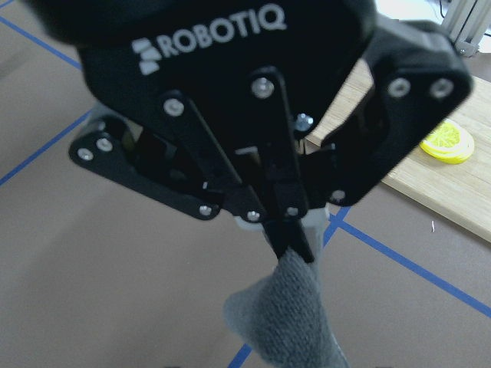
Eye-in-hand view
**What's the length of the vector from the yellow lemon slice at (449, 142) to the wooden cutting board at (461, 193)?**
Approx. 2.6 inches

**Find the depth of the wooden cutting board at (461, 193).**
Approx. 16.6 inches

